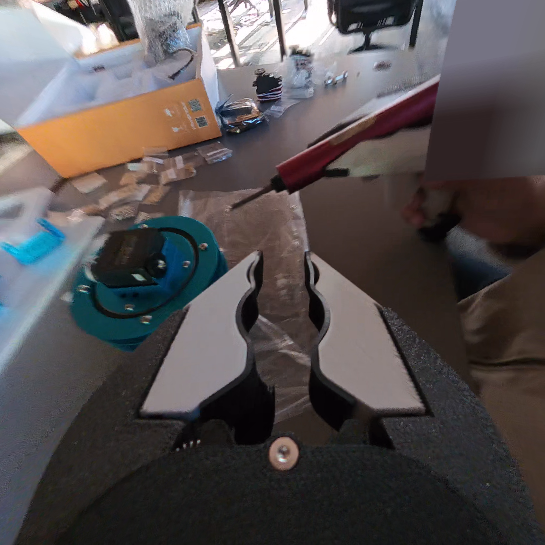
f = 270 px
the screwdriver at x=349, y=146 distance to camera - 16.5 centimetres
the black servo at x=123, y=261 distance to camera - 19.7 centimetres
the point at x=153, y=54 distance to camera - 56.2 centimetres
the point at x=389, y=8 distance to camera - 169.5 centimetres
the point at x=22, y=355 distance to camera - 28.8 centimetres
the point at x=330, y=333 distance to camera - 8.3 centimetres
